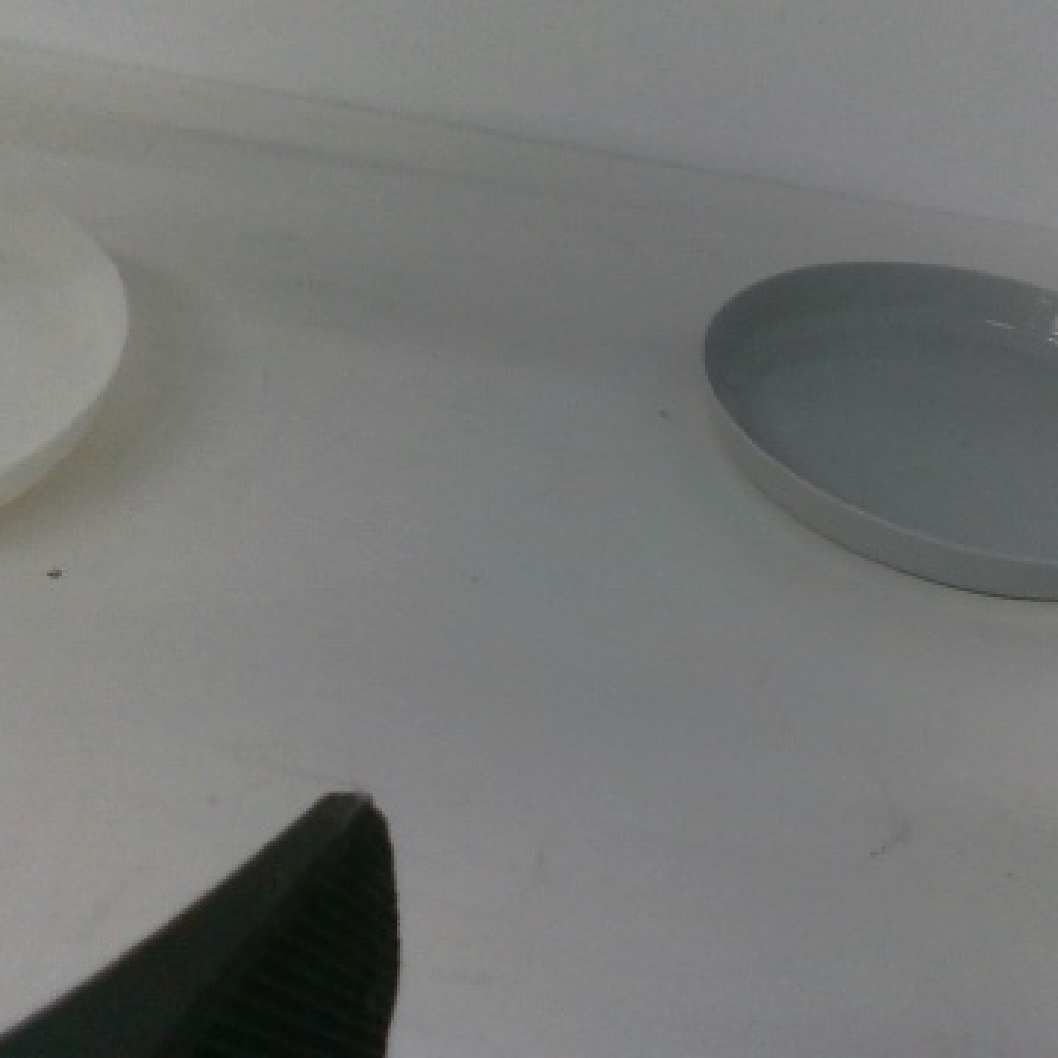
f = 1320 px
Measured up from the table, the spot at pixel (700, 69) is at 0.043 m.
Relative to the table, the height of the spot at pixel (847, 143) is 0.022 m.
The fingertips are 0.127 m off the table.
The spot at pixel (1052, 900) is 0.000 m above the table.
